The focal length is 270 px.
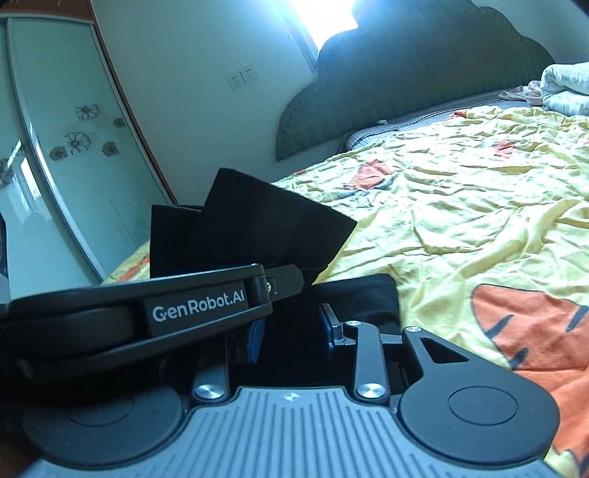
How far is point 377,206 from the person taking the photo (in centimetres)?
36.1

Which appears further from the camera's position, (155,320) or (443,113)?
(443,113)

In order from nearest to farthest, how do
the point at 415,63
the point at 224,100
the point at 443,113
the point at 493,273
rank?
1. the point at 493,273
2. the point at 443,113
3. the point at 415,63
4. the point at 224,100

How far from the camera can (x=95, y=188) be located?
1.096 meters

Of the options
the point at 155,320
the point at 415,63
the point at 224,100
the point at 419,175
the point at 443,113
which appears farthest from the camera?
the point at 224,100

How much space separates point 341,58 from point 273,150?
2.132ft

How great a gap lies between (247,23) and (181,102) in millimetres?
622

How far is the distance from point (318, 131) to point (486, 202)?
1272 mm

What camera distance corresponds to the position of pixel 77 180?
0.990m

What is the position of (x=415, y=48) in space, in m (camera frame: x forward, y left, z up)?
(1.077, -0.653, 1.059)

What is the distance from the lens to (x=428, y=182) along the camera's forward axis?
0.358 metres

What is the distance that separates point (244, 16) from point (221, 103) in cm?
56.5

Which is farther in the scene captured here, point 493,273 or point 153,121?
point 153,121

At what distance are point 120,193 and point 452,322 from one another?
60.91 inches

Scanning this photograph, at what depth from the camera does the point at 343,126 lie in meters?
1.353

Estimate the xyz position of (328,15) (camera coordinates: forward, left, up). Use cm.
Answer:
(112.5, -20.0, 129.5)

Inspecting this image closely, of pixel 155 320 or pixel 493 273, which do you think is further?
pixel 493 273

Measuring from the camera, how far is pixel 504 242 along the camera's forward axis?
0.614 feet

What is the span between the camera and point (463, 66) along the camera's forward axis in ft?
3.504

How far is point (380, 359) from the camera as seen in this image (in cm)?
7.0

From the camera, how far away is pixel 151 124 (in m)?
1.468

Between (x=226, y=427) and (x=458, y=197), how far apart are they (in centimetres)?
33.4

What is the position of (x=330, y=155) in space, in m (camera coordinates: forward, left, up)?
(1.441, -0.210, 0.502)
